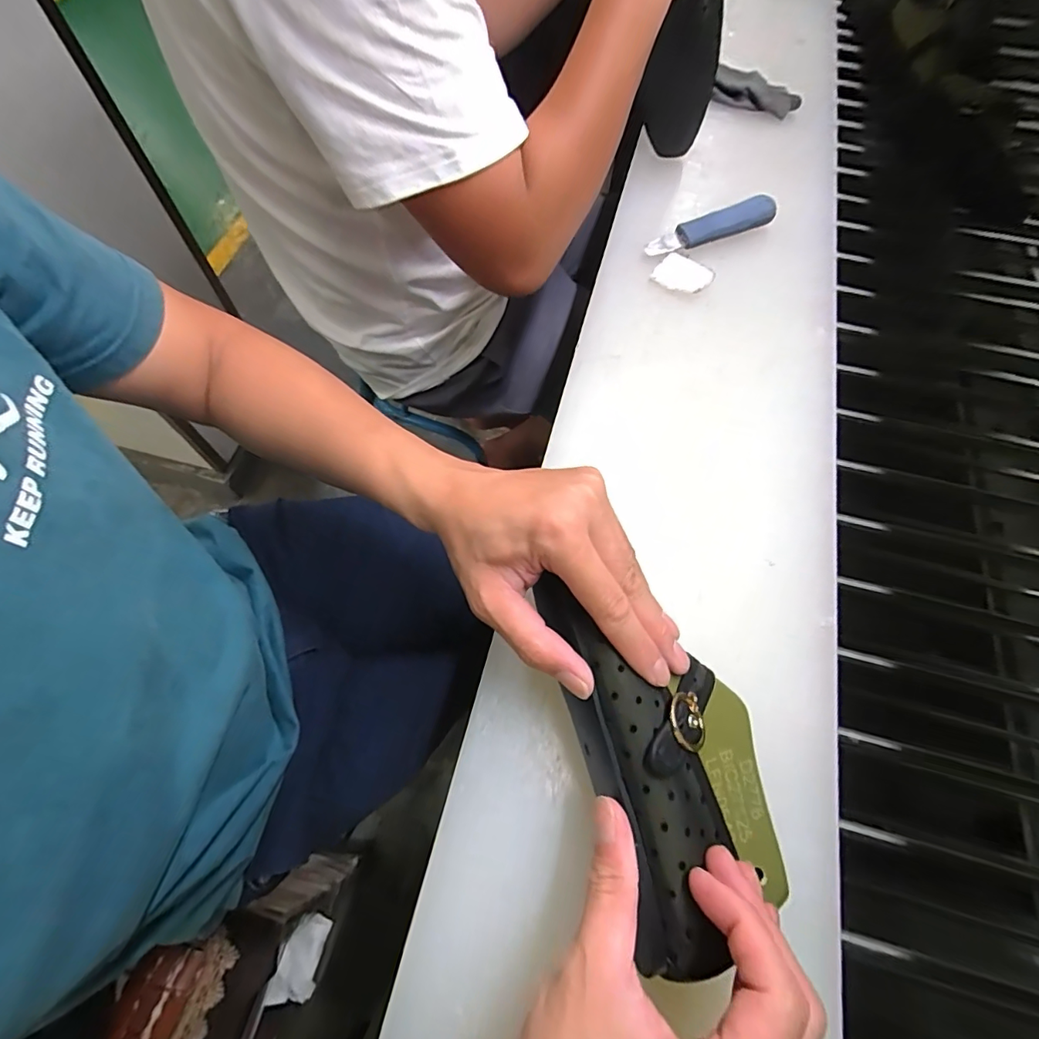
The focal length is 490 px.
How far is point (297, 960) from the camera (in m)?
0.608
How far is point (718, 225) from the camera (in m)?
0.521
